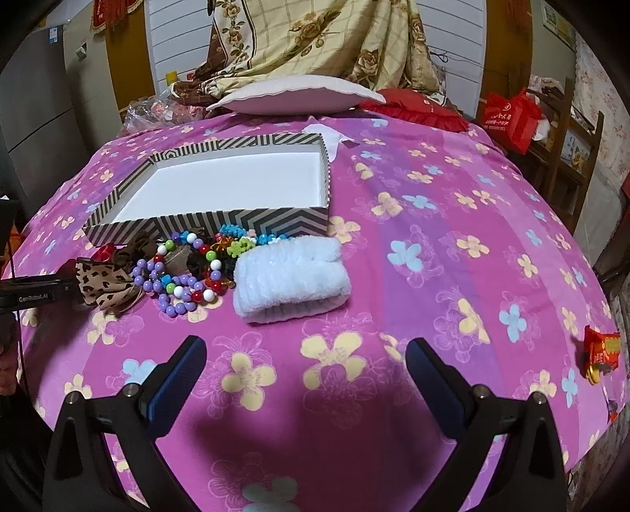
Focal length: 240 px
Query: What's the distance to point (481,125) from the camera position?
a. 7.5 inches b. 15.5 inches c. 31.9 inches d. 3.6 inches
Result: c
Query: How far away does point (392,297) sit from the point where this was shot?
a. 5.1 inches b. 7.4 inches c. 3.5 inches d. 2.4 inches
Result: b
Query: Which is nearer to the camera, would you say: point (257,336) or point (197,393)?
a. point (197,393) b. point (257,336)
Result: a
Query: What's the length of the vector from point (257,336) to point (481,125)?
a. 24.4 inches b. 36.3 inches c. 54.2 inches
Result: c
Query: For the log: distance between point (214,230) and point (197,393)?
a. 5.9 inches b. 3.7 inches c. 2.3 inches d. 1.4 inches
Result: a
Query: What distance is point (214,230) from the camera at?
a. 16.1 inches b. 29.5 inches c. 8.8 inches
Result: c
Query: Is point (389,430) less than 7.3 inches away from where the picture was taken?
a. Yes b. No
Result: a
Query: Point (304,258) is less than 3 inches from camera, true?
a. No b. Yes
Result: a
